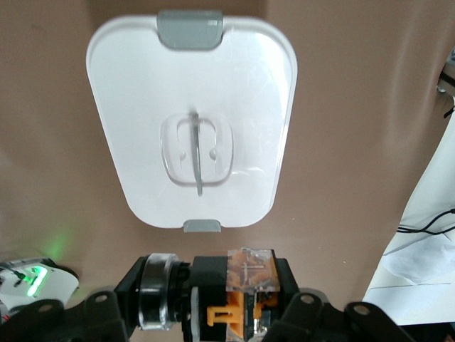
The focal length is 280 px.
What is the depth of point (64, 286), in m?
0.834
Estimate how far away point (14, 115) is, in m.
0.495
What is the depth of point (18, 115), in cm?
49.7
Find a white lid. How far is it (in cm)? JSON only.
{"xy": [157, 92], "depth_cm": 31.8}
